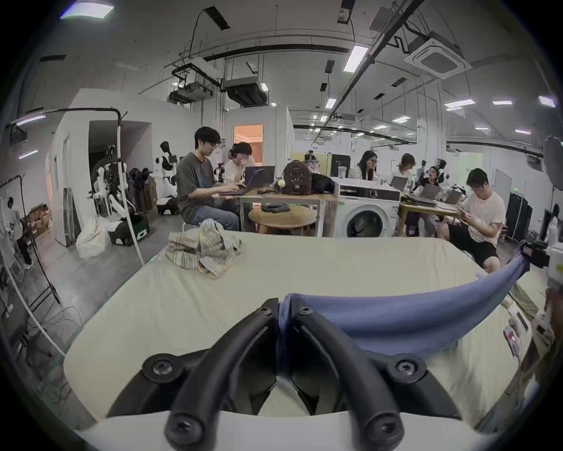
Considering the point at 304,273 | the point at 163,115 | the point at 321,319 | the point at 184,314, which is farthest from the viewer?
the point at 163,115

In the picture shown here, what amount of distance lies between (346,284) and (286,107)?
6211 mm

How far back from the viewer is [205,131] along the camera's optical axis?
47.17 inches

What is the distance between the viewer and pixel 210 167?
1536 millimetres

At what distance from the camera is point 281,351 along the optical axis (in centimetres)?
8.7

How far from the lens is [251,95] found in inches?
161.47

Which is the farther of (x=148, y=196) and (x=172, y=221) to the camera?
(x=148, y=196)

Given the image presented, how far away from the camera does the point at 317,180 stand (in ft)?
4.525

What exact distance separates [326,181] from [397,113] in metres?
7.288

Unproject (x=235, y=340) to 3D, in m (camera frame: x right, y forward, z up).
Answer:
(-0.021, 0.063, -0.052)

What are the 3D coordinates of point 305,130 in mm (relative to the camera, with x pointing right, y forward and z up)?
(1067, 6541, 4176)

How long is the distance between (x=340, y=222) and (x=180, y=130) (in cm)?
540.1

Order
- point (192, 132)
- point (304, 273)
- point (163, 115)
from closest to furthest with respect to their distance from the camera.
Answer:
point (304, 273), point (163, 115), point (192, 132)

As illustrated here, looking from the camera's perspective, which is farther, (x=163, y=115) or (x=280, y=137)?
(x=280, y=137)

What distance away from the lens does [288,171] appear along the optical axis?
1.274m

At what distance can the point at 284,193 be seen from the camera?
4.403 ft

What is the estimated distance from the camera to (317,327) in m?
0.073

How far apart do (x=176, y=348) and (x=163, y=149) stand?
3.612m

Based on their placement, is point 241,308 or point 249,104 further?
point 249,104

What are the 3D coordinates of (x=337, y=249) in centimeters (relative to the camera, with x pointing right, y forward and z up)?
(29.7, 85.5, -12.3)

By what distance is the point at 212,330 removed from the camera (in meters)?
0.384

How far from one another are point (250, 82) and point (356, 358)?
5.472m

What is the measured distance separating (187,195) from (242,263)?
0.940 m
